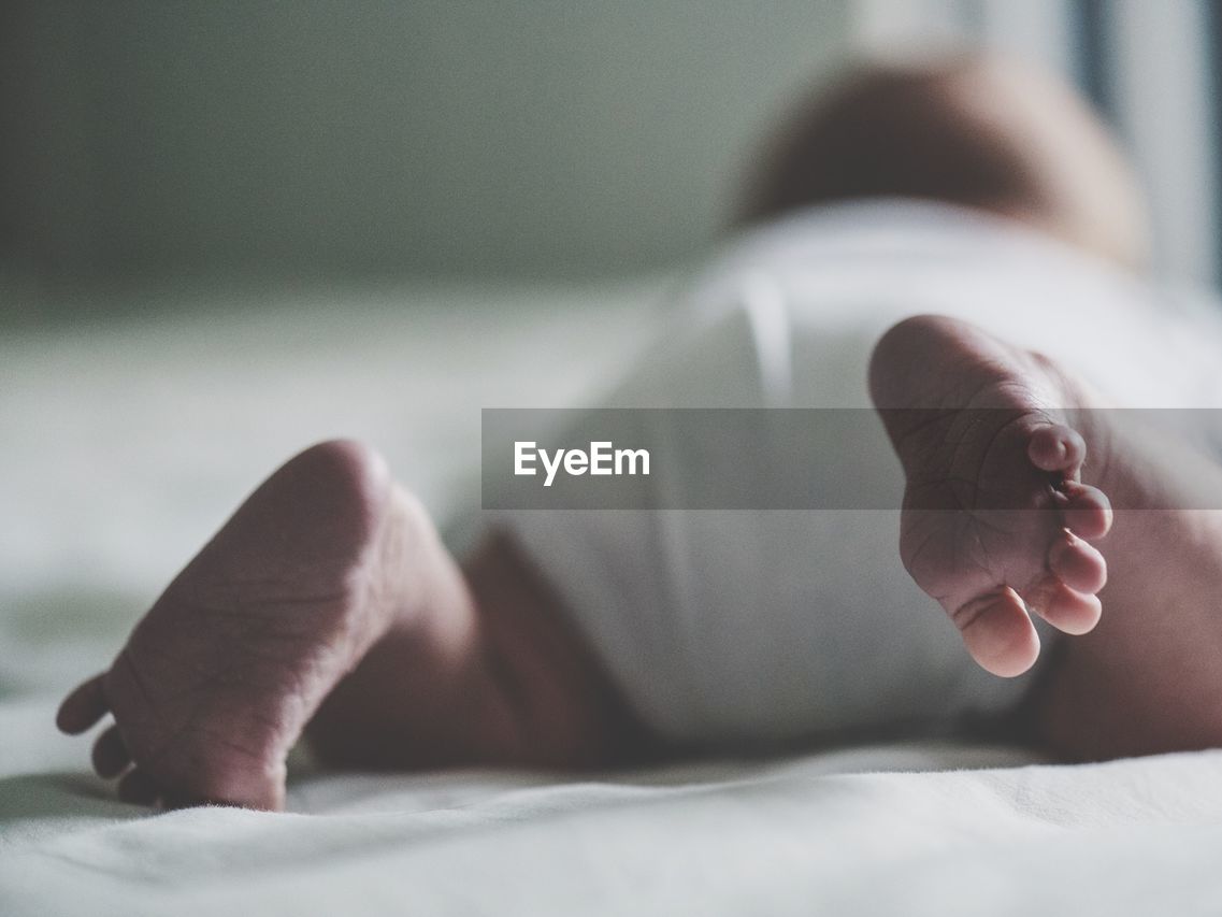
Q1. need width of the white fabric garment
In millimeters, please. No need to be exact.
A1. 180mm

